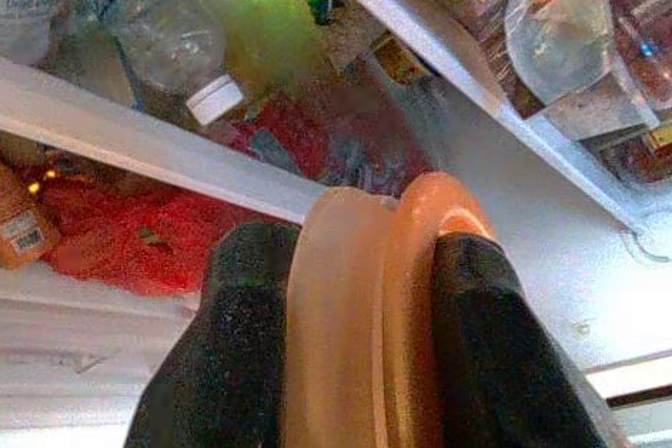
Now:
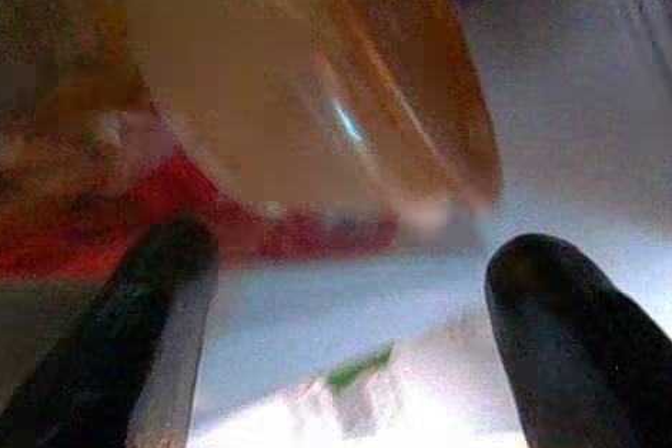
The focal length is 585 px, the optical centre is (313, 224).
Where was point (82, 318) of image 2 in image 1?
on the gripper
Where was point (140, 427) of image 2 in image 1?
on the gripper
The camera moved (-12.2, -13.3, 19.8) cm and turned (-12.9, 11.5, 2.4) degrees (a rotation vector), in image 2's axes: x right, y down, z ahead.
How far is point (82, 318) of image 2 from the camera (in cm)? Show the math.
Match in image 1: it moves with the camera, so can't triangulate
Depth ≈ 7.1 cm
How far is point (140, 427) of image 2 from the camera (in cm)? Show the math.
Match in image 1: it moves with the camera, so can't triangulate
Depth ≈ 6.2 cm
